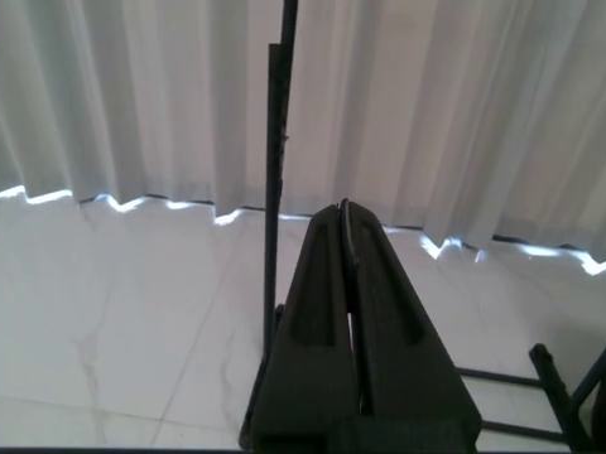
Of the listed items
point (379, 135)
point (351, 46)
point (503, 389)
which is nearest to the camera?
point (503, 389)

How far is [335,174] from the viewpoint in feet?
4.656

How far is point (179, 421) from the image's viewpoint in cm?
86.7

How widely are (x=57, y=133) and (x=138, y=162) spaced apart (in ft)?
0.911

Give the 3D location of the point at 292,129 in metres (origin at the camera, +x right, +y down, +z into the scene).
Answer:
(-0.035, -0.337, 1.411)

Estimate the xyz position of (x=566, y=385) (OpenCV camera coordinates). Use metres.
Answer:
(0.672, 0.404, 1.024)

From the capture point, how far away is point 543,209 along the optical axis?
57.86 inches

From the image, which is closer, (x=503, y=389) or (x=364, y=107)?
(x=503, y=389)

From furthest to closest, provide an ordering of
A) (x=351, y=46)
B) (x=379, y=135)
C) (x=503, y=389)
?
1. (x=379, y=135)
2. (x=351, y=46)
3. (x=503, y=389)

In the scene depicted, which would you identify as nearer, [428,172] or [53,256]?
[53,256]

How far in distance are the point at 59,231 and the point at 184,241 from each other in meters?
0.426

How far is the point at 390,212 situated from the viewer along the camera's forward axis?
155.1 centimetres

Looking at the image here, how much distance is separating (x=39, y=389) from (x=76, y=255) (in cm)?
50.0

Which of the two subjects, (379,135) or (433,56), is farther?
(379,135)

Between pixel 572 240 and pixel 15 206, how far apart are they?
2.087 metres

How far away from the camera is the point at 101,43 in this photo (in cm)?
129.1

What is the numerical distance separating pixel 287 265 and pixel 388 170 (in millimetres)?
500

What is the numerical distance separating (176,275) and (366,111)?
0.815 meters

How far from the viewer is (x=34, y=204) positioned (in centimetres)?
151.1

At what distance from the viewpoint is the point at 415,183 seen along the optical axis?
148.5 centimetres

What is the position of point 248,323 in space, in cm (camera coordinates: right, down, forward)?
(-15.0, 26.7, 112.6)

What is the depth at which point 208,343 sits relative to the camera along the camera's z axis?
1052mm

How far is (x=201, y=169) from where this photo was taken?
152.6cm
